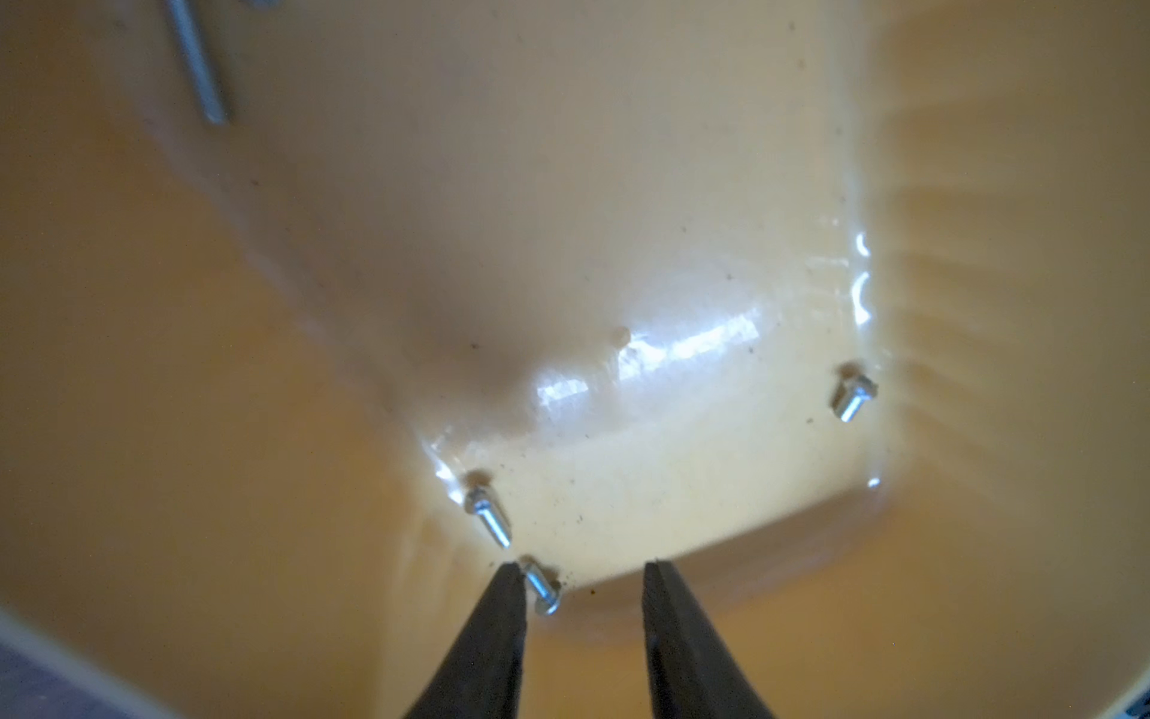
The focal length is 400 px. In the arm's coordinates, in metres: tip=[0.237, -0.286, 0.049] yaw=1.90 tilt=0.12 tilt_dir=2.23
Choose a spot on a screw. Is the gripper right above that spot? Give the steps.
Screw: at (481, 505)
Where the gripper would land: (566, 475)
Gap right in the picture ≈ -0.027 m
Gap up in the picture ≈ -0.008 m
Picture right, in the arm's axes = (cos(yaw), sin(yaw)) = (cos(1.90), sin(1.90)) = (-0.323, 0.946)
Picture up, in the arm's axes = (-sin(yaw), cos(yaw)) = (-0.946, -0.323)
Move = gap right × picture right + gap up × picture up = -0.027 × (-0.323, 0.946) + (-0.008) × (-0.946, -0.323) = (0.016, -0.023) m
Goal = tip + move = (0.237, -0.286) + (0.016, -0.023) = (0.253, -0.309) m
Distance to move = √(0.016² + (-0.023)²) = 0.028 m
Lined up (within 0.02 m)? 0.028 ≥ 0.02, so no
